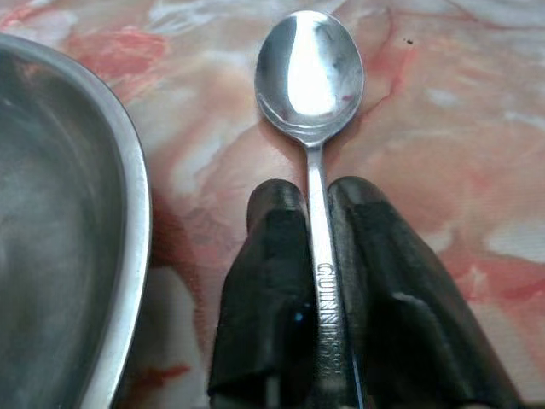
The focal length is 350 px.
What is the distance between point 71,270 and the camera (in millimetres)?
96

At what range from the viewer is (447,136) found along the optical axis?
12.2 cm

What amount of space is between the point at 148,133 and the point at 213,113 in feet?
0.08

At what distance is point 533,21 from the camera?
6.46 inches

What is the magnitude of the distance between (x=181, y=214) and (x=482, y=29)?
16.4 centimetres

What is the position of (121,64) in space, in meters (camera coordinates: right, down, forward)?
(-0.069, -0.064, 0.155)

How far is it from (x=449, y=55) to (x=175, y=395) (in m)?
0.16

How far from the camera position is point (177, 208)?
0.11 meters

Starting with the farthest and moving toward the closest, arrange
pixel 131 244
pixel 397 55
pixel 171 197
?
pixel 397 55 > pixel 171 197 > pixel 131 244

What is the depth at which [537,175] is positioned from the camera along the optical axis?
4.37 inches

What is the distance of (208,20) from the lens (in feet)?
0.57

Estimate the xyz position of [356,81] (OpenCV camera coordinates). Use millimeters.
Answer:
(32, -47, 131)

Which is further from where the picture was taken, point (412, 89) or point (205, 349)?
point (412, 89)

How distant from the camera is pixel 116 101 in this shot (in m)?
0.10

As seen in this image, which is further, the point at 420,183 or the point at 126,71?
the point at 126,71

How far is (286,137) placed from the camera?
0.420 ft

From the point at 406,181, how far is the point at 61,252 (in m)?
0.11
